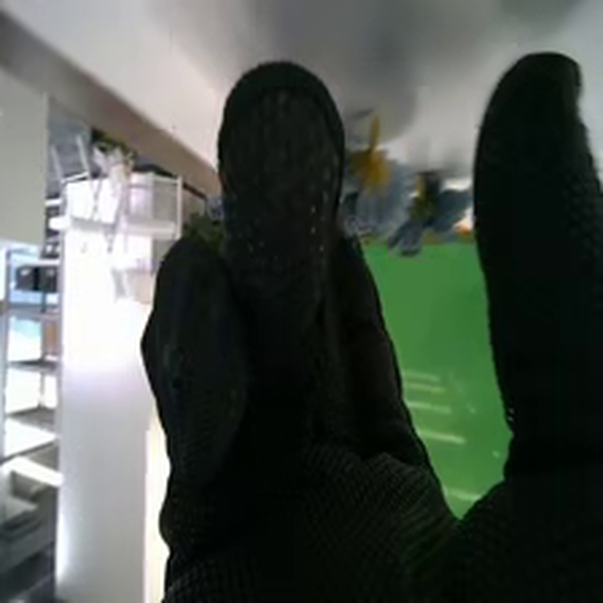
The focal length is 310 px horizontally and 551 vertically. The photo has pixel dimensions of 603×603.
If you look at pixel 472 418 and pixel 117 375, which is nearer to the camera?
pixel 472 418

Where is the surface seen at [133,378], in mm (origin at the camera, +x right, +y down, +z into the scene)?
(-1404, 364, 2482)

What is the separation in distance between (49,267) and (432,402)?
12.447ft

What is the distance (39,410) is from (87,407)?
1.240 metres

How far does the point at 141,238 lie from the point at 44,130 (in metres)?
0.821

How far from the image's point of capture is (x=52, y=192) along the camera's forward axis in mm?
2511

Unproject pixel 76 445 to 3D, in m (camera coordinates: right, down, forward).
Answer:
(-1.968, 0.711, 2.604)

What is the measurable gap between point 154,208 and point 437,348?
215.1cm

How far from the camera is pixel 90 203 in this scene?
8.088ft

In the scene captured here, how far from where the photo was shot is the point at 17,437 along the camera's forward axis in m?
3.250

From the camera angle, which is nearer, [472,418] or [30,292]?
[472,418]

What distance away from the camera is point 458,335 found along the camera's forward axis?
1.000 meters

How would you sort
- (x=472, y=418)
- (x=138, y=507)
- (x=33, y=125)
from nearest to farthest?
(x=472, y=418)
(x=33, y=125)
(x=138, y=507)

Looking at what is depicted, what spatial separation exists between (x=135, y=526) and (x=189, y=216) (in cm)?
149.4

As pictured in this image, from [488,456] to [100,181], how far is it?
2794mm

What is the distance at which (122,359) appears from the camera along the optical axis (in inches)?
98.63

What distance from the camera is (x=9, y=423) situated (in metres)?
3.259

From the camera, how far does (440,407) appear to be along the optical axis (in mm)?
1007

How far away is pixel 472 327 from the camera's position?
99.0 centimetres

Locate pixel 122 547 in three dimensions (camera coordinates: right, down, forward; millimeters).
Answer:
(-1497, 1152, 2481)

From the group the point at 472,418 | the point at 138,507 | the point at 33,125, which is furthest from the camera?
the point at 138,507

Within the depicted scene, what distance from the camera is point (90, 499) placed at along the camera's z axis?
2.563 metres

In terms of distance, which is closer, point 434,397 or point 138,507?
point 434,397
